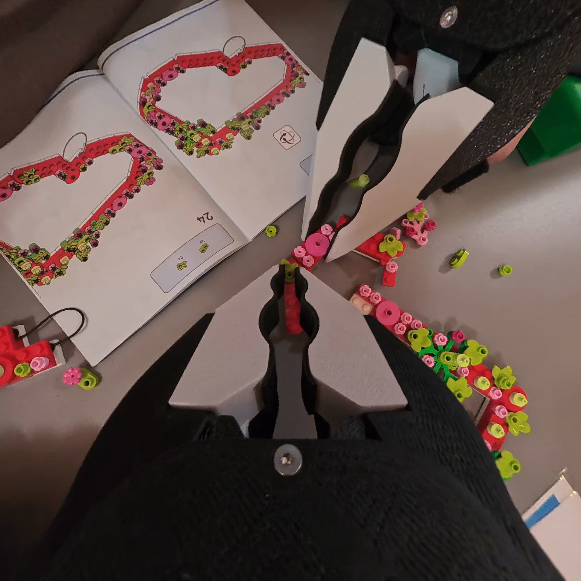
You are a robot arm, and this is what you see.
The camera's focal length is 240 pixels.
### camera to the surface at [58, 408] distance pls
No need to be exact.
Roughly 6in

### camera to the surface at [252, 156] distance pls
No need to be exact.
Roughly 7in

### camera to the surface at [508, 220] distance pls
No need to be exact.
Roughly 7in

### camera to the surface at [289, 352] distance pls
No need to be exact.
Roughly 6in

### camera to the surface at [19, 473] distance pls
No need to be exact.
Roughly 5in

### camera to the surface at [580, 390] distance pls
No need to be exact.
Roughly 7in

